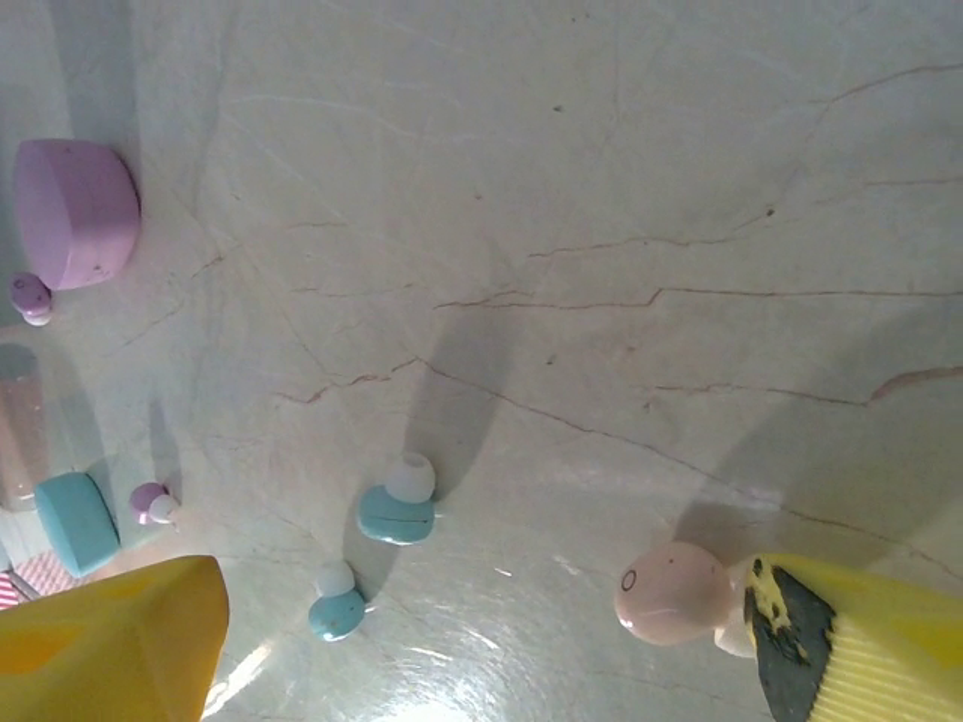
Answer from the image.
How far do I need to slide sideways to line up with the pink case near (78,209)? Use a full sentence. The side-to-side move that centers the gripper on the pink case near (78,209) is 12.8 cm left.
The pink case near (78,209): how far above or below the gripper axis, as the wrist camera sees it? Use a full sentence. Relative to where the jaws point in the wrist view, the pink case near (78,209) is 3.4 cm up.
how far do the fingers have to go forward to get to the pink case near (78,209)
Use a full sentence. Moving straight along its axis, the tool tip reaches the level of the pink case near (78,209) after 12.0 cm.
